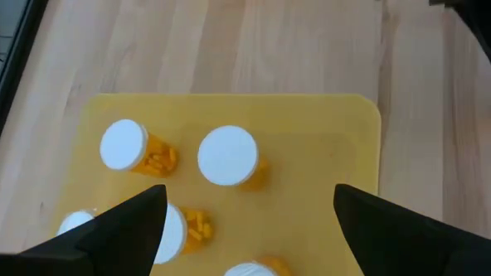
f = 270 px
[INFO] fingertips to the yellow tray near (x=314, y=131): 15cm.
[INFO] the white cap near (x=228, y=152) offset from gripper (L/R): 1cm left.
[INFO] fingers to the white cap near (x=228, y=152) forward along the approach axis: 8cm.
